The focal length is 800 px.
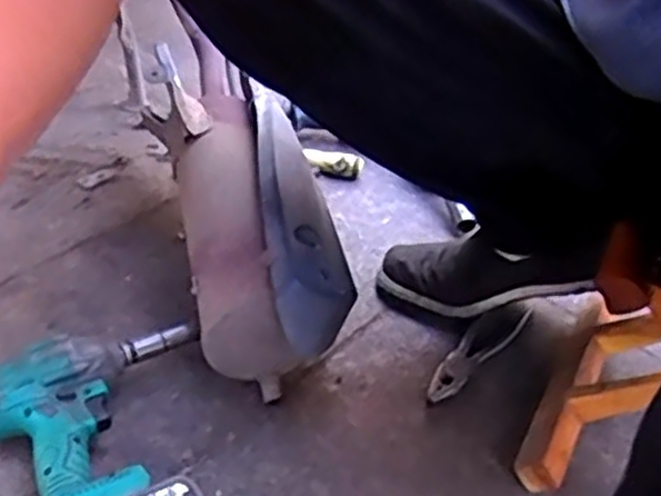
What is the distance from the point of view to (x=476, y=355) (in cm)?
79.5

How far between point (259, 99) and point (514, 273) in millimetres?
328

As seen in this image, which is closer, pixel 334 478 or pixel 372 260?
pixel 334 478

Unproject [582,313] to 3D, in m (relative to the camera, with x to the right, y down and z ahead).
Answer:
(0.271, 0.070, 0.860)

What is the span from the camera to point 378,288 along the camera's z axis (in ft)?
2.870

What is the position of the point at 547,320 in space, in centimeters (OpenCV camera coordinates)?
(23.2, 7.8, 85.6)

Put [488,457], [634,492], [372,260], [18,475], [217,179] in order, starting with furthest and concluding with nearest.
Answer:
[372,260], [217,179], [488,457], [18,475], [634,492]

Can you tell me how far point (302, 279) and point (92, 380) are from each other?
192mm

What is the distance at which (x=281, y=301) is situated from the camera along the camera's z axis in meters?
0.653

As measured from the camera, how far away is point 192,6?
1.953ft

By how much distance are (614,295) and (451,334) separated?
0.288m

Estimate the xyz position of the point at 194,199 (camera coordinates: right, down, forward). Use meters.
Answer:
(-0.133, -0.047, 0.784)

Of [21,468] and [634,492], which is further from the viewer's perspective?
[21,468]

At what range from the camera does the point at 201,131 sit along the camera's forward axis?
0.854m

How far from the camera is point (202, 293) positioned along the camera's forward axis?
71.1 centimetres

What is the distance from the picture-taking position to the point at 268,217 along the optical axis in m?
0.720

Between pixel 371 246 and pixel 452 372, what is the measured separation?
228 millimetres

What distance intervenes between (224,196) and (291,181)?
70mm

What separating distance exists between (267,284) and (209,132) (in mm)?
241

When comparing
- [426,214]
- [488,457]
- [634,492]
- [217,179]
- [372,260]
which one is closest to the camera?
[634,492]

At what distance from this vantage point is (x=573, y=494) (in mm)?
673

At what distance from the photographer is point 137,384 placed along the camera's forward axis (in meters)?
0.716

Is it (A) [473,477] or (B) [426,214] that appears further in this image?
(B) [426,214]
